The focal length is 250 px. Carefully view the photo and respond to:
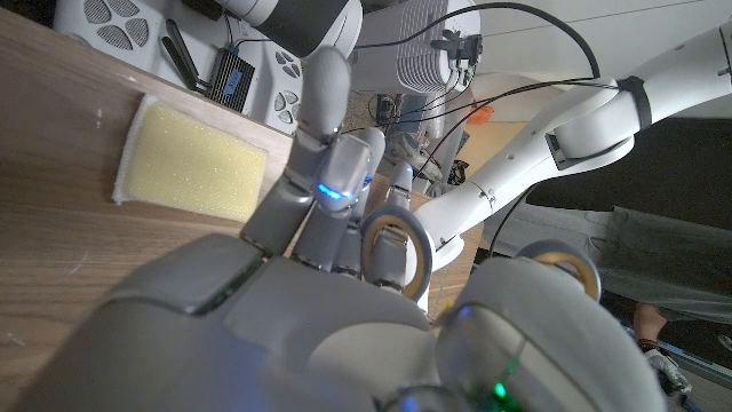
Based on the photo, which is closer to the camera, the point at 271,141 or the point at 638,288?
the point at 271,141

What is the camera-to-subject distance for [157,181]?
205mm

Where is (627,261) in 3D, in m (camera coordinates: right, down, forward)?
(1.127, 0.190, 1.121)

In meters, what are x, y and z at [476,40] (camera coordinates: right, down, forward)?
(0.379, -0.581, 0.919)

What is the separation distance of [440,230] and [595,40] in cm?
126.8

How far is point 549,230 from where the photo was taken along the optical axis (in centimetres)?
129.7

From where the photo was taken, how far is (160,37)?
0.574 metres

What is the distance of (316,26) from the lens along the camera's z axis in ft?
1.457

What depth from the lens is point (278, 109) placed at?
800 millimetres

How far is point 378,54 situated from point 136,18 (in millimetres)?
757

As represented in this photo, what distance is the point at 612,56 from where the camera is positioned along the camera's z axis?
3.516 ft

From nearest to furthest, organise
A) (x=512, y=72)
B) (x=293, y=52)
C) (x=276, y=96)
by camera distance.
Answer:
1. (x=293, y=52)
2. (x=276, y=96)
3. (x=512, y=72)

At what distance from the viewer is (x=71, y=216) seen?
0.610 feet

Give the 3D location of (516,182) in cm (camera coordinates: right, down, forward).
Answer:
(21.4, -4.4, 37.5)

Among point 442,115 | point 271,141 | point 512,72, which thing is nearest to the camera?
point 271,141

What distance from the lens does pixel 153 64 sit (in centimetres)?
57.3

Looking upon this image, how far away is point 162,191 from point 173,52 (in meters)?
0.585

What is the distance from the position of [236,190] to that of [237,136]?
5.0 cm

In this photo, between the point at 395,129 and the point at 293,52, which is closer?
the point at 293,52

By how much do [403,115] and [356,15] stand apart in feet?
3.571

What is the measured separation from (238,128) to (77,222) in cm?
13.6

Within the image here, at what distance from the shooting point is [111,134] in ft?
0.625

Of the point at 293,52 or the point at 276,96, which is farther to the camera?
the point at 276,96
